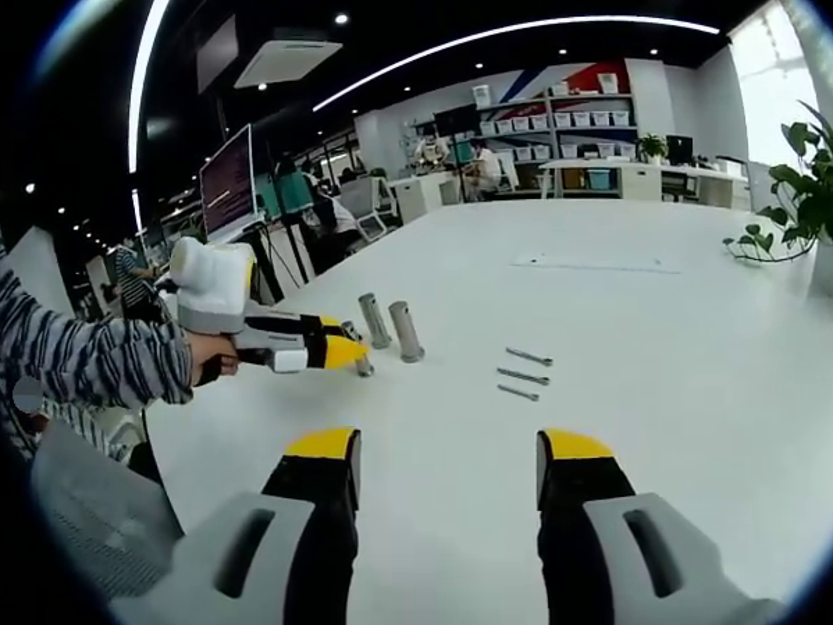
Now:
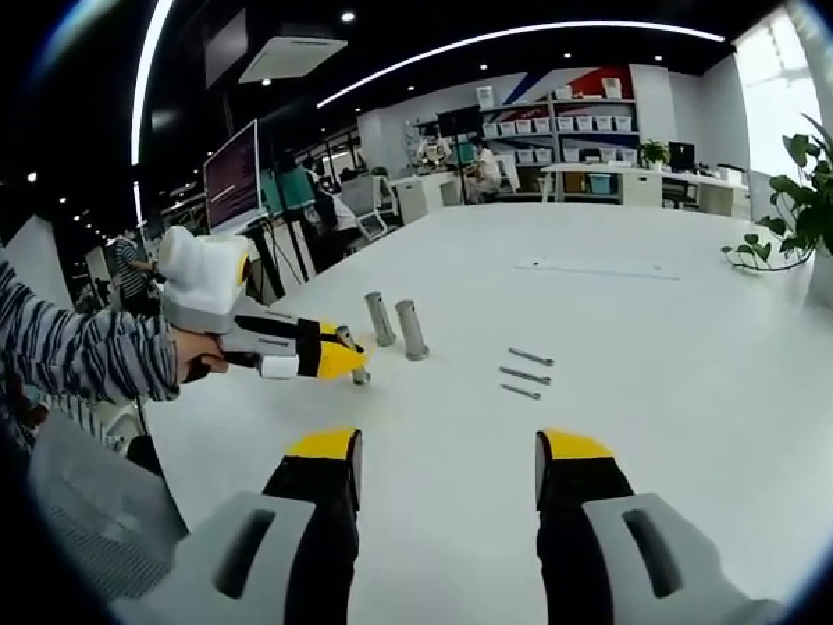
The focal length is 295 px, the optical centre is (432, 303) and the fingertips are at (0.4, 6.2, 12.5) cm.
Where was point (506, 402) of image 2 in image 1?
[503, 403]
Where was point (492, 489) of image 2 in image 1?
[489, 494]
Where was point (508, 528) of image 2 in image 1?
[509, 530]
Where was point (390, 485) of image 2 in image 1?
[385, 490]
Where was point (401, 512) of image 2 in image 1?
[400, 515]
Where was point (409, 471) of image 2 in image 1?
[404, 475]
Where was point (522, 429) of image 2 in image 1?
[520, 430]
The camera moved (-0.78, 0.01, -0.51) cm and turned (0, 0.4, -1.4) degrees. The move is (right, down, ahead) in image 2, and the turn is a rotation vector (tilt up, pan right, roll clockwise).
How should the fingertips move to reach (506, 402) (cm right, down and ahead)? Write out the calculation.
Match in image 1: (503, 403)
Lens distortion: small
Corrected for the turn = (503, 403) rotated by (0, -0.4, 1.4) degrees = (498, 405)
Disparity in x = 498 − 506 = -8 px, too small to triangulate
Depth by eye ≈ 23.9 cm
Right of the camera ≈ 6.4 cm
Down from the camera ≈ 8.6 cm
From the fingertips = (right, down, depth) − fingertips = (6.4, 8.6, 23.9) − (0.4, 6.2, 12.5) = (6.0, 2.4, 11.4) cm
If I closed now, would that point be between the fingertips? no
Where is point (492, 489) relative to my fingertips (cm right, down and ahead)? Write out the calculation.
Match in image 1: (489, 494)
Lens distortion: too large to triangulate
Depth by eye ≈ 16.9 cm
Right of the camera ≈ 4.1 cm
Down from the camera ≈ 12.7 cm
From the fingertips = (right, down, depth) − fingertips = (4.1, 12.7, 16.9) − (0.4, 6.2, 12.5) = (3.7, 6.5, 4.4) cm
If I closed now, would that point be between the fingertips? no
